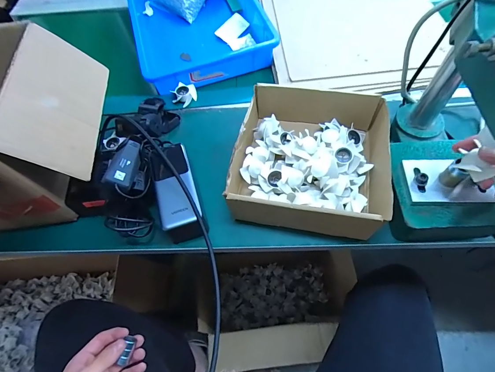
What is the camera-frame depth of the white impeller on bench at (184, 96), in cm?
52.7
